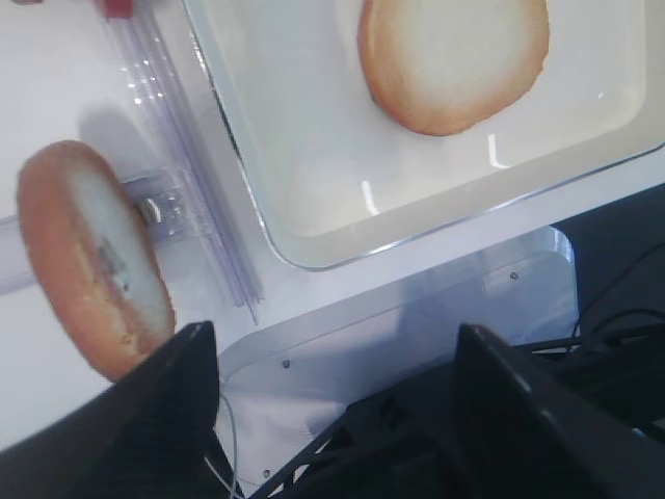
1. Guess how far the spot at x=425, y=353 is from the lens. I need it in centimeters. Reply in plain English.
The spot at x=425, y=353 sits about 60.7 centimeters away.
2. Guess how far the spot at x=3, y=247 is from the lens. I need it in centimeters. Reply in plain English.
The spot at x=3, y=247 sits about 24.5 centimeters away.
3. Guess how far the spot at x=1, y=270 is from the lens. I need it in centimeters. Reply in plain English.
The spot at x=1, y=270 sits about 24.8 centimeters away.
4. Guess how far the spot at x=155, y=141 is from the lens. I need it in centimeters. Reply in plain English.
The spot at x=155, y=141 sits about 24.7 centimeters away.
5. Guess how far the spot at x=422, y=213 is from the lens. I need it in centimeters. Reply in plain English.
The spot at x=422, y=213 sits about 28.6 centimeters away.
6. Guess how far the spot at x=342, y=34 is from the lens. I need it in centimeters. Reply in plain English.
The spot at x=342, y=34 sits about 25.2 centimeters away.
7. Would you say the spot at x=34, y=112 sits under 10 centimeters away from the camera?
No
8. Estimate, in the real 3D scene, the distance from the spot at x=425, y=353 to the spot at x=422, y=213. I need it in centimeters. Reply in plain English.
It comes to 36.3 centimeters.
